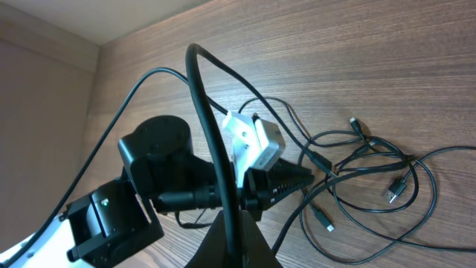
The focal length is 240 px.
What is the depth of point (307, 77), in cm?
40.1
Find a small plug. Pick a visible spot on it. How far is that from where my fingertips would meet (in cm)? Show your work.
Where the fingertips would meet: pixel (235, 222), depth ≈ 9.5 cm
Small plug: pixel (397, 187), depth ≈ 30.2 cm
Forward = object depth - fingertip depth = 30.2 - 9.5 = 20.7 cm
Right of the fingertips ≈ 20.5 cm
Down from the fingertips ≈ 3.3 cm
Straight-line distance = √(forward² + right² + down²) = √(20.7² + 20.5² + 3.3²) = 29.3 cm
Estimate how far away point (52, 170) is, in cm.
83.2
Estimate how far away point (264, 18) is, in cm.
47.4
